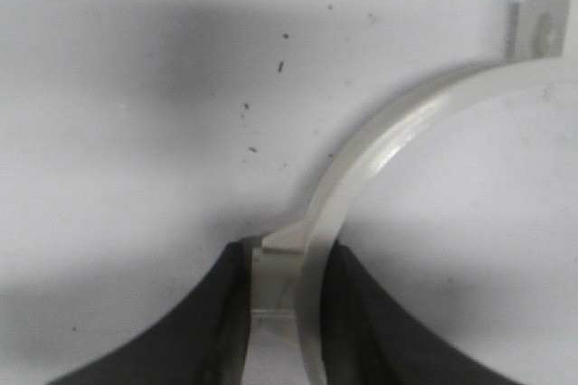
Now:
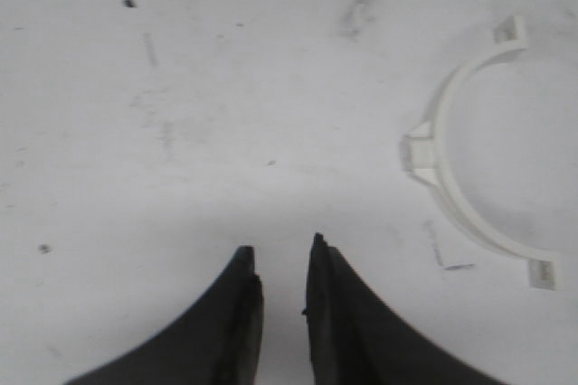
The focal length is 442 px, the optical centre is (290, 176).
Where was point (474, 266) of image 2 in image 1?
out of view
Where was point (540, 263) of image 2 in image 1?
out of view
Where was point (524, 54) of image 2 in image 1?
out of view
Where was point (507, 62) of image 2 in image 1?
out of view
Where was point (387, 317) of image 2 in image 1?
on the gripper
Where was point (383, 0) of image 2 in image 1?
out of view
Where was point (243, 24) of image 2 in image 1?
out of view
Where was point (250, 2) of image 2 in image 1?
out of view
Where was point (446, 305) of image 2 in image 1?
out of view
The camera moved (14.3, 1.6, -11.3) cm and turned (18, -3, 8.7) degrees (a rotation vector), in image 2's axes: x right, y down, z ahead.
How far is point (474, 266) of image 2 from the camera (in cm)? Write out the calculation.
Match in image 1: out of view, so can't triangulate
Depth by eye ≈ 24.6 cm
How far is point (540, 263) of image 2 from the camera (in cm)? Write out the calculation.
Match in image 1: out of view, so can't triangulate
Depth by eye ≈ 23.9 cm
